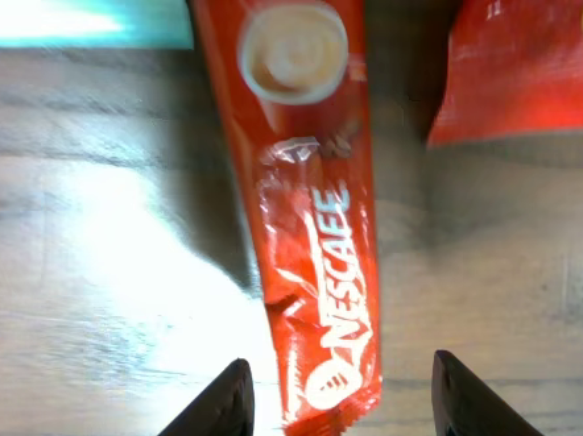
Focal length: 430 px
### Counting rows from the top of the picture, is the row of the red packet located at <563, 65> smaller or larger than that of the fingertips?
Smaller.

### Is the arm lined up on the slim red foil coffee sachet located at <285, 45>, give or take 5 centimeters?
Nope.

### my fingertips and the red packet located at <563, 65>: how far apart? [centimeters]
8.1

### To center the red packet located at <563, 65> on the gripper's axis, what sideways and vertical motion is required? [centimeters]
4.3 to the right, then 6.7 up

